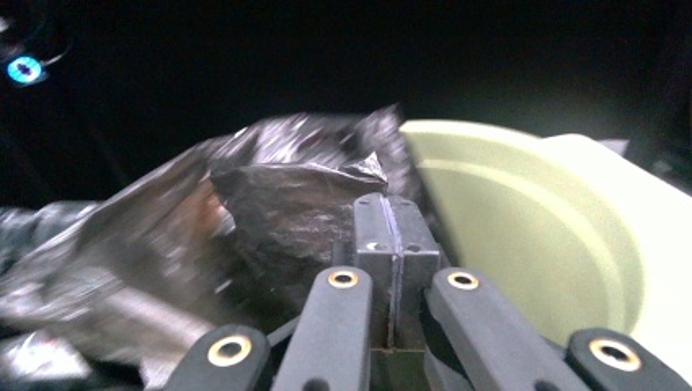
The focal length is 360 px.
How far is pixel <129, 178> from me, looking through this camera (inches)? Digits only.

51.3

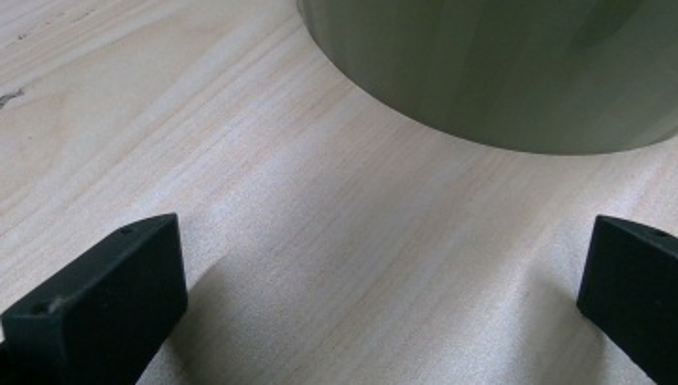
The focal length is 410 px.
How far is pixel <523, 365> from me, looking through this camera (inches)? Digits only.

3.5

